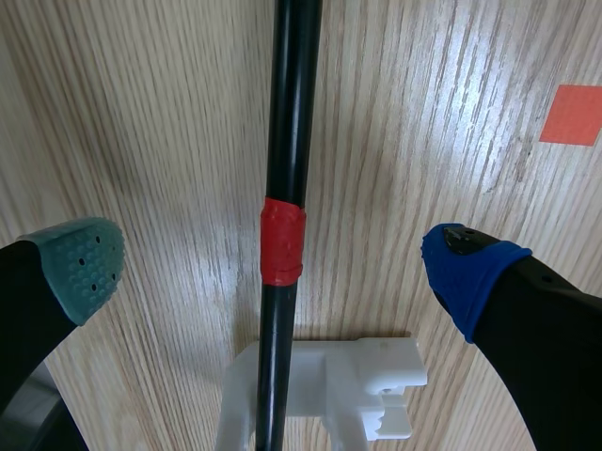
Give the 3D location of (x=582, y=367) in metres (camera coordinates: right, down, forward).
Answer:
(0.047, 0.025, 0.062)

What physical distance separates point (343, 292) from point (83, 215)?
0.340ft

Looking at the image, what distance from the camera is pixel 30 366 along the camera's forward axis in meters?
0.090

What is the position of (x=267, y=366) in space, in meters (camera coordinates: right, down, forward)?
(-0.014, 0.052, 0.132)

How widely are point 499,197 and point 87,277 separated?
13.6cm

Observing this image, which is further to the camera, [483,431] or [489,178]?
[483,431]

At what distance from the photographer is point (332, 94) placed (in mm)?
113

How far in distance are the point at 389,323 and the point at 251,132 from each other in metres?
0.103

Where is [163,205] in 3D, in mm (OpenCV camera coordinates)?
(-51, -7, 131)

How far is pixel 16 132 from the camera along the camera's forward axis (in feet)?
0.380

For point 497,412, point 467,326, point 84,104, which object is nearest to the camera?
point 467,326

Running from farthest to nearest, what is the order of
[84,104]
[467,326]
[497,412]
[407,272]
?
[497,412] → [407,272] → [84,104] → [467,326]

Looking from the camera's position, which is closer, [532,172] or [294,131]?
[294,131]

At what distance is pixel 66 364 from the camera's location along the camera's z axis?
170mm

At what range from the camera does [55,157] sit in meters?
0.120

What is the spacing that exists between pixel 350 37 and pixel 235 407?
0.466 ft

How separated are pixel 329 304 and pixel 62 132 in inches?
4.57

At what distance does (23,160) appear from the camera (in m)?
0.121

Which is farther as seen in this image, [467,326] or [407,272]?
[407,272]

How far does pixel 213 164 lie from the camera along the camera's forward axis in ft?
0.406

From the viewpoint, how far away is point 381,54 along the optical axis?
108 mm

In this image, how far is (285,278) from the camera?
11.4 cm

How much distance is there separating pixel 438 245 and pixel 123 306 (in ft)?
0.423
